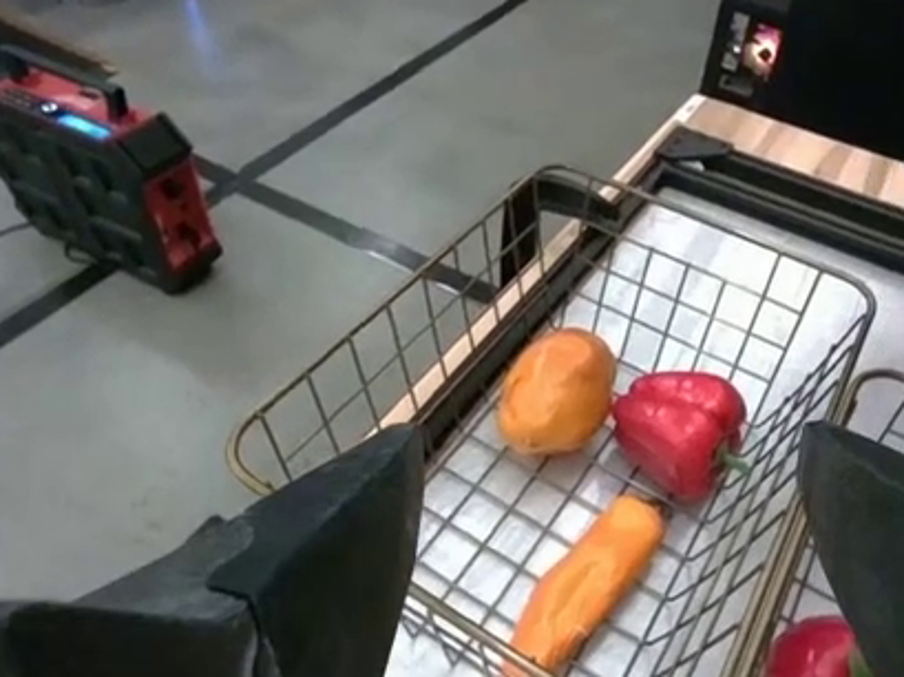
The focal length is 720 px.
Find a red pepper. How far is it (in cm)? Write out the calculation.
Location: (679, 414)
Edges: (634, 383), (728, 464)
Size in the image = sqrt((728 - 634)**2 + (464 - 383)**2) = 124 px
Actual size ~ 7.1 cm
Distance = focal length * actual size / size in the image = 720 * 7.1 / 124 = 41.2 cm
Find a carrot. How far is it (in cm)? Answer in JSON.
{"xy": [580, 589], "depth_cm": 35.2}
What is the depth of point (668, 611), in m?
0.386
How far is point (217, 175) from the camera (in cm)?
200.8
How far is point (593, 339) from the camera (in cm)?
44.0
